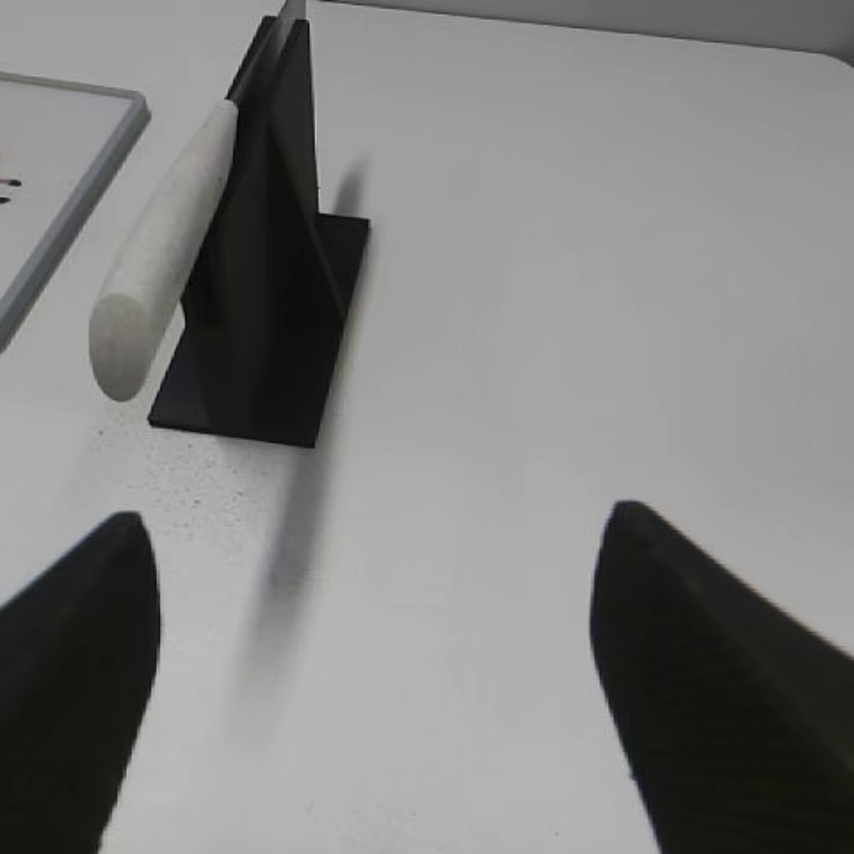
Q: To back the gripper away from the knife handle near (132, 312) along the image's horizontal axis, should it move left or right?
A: right
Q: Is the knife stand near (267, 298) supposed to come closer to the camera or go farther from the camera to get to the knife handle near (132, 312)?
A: closer
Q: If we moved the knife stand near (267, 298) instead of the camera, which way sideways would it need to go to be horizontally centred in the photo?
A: right
